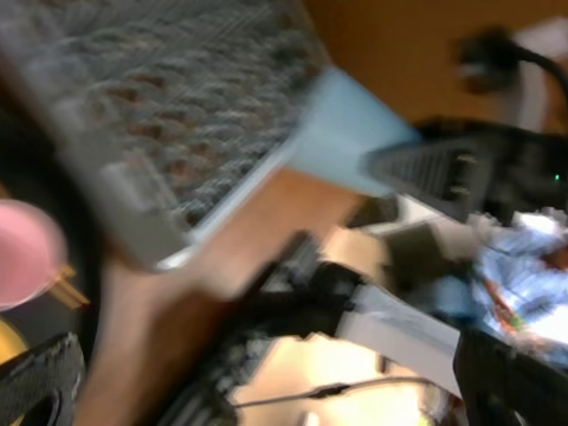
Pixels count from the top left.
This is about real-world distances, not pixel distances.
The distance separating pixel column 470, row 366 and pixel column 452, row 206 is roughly eight inches.
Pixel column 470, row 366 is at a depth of four inches.
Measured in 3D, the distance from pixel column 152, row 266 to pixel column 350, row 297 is nine inches.
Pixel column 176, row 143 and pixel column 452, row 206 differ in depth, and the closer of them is pixel column 452, row 206.
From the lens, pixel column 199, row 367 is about eighteen inches away.
